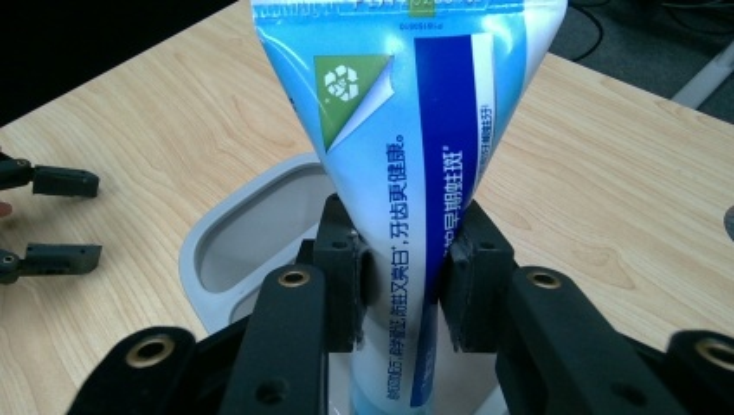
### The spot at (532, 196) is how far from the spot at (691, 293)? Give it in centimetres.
10.5 cm.

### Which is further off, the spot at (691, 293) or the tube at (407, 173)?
The spot at (691, 293).

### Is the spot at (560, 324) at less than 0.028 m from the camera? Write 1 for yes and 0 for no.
0

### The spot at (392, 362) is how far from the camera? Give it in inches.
3.8 in.

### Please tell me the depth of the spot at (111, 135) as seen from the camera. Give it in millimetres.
344 mm.

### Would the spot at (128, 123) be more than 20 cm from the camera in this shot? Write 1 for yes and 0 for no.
1

